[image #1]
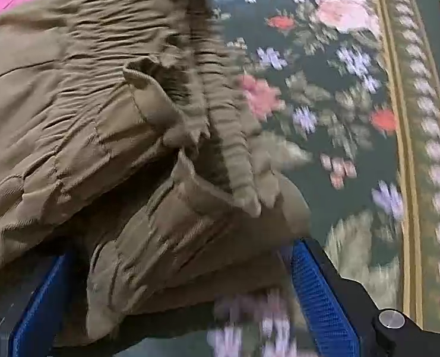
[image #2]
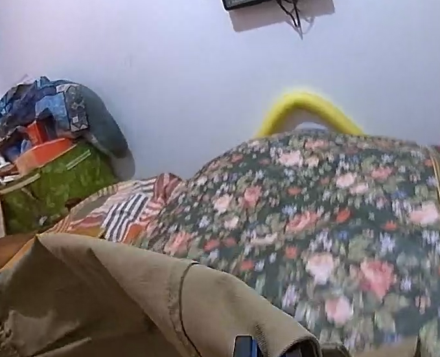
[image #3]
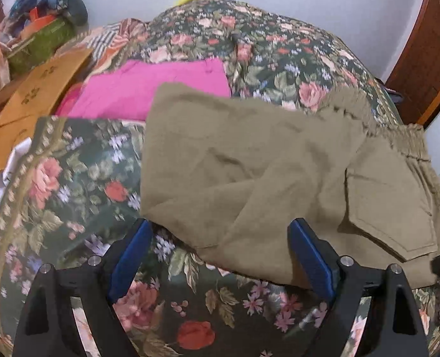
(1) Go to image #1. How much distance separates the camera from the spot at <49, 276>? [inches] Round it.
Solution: 4 inches
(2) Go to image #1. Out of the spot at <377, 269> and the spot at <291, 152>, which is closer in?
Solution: the spot at <377, 269>
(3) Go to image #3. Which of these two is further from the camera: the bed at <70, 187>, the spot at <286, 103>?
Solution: the spot at <286, 103>
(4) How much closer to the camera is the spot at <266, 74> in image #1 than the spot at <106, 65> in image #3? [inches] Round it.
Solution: 7 inches
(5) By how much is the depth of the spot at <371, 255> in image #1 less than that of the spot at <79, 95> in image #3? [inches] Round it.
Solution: 5 inches
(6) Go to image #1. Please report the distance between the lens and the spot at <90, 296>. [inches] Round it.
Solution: 4 inches
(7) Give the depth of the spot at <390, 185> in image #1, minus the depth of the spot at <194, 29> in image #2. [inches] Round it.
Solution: -58 inches
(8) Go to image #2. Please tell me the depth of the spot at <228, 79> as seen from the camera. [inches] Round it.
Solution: 67 inches
